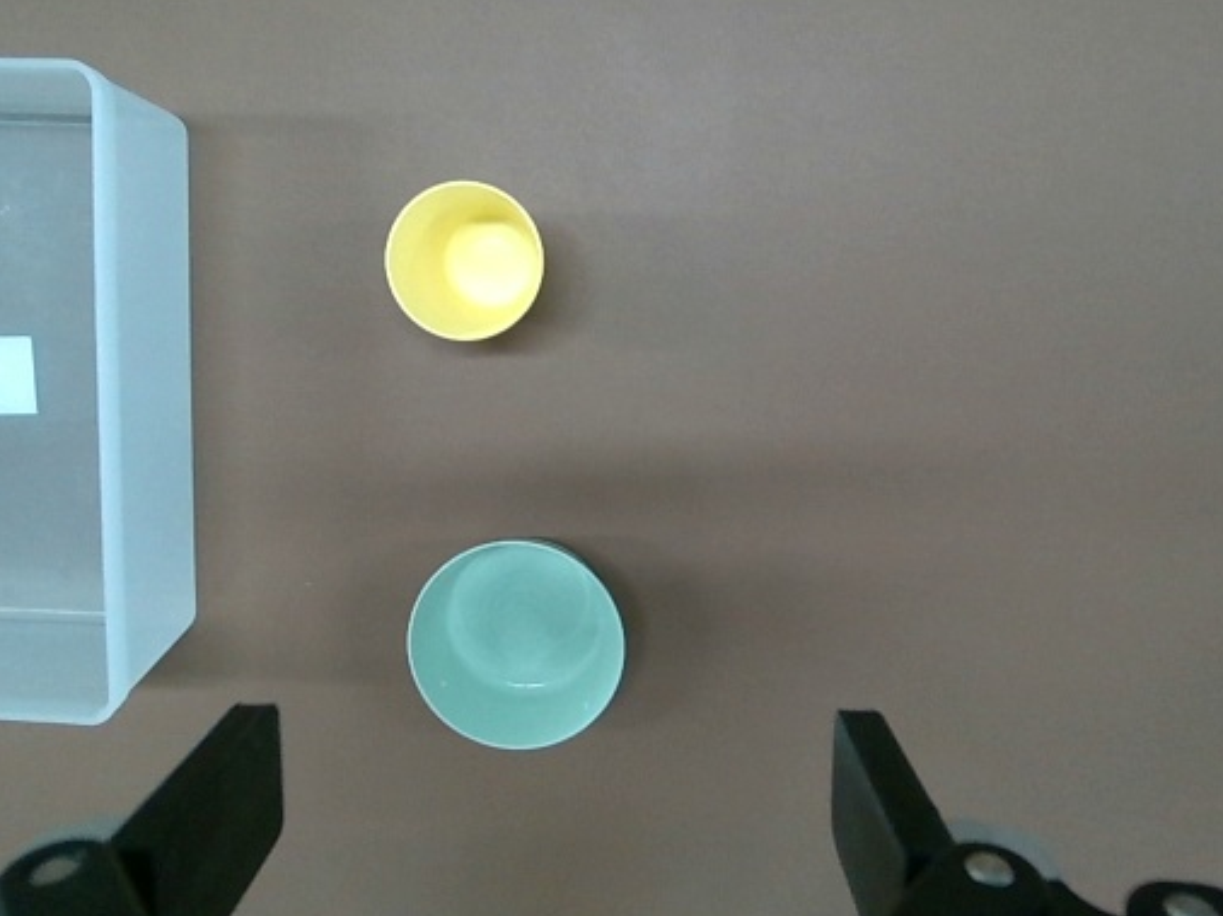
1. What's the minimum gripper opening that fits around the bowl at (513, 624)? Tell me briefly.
12.2 cm or so.
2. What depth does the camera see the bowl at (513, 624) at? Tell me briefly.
55.9 cm, roughly.
